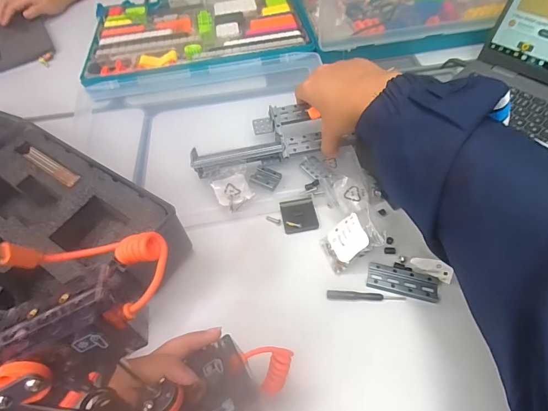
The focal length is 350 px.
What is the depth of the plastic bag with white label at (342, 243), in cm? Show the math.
Edges: (327, 258), (363, 227)
True size ≈ 4.7 cm
Apparent size = √((363 - 327)² + (258 - 227)²) = 48 px
Depth = focal length · true size / apparent size = 350 · 4.7 / 48 = 34.3 cm
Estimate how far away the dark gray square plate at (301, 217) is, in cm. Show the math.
Edges: (281, 219), (316, 212)
True size ≈ 3.9 cm
Apparent size = √((316 - 281)² + (219 - 212)²) = 36 px
Depth = focal length · true size / apparent size = 350 · 3.9 / 36 = 37.9 cm
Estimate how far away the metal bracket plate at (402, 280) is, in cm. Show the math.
Edges: (367, 271), (438, 289)
True size ≈ 6.9 cm
Apparent size = √((438 - 367)² + (289 - 271)²) = 73 px
Depth = focal length · true size / apparent size = 350 · 6.9 / 73 = 33.1 cm
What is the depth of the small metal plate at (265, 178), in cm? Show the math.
Edges: (251, 174), (277, 186)
True size ≈ 3.4 cm
Apparent size = √((277 - 251)² + (186 - 174)²) = 29 px
Depth = focal length · true size / apparent size = 350 · 3.4 / 29 = 41.0 cm
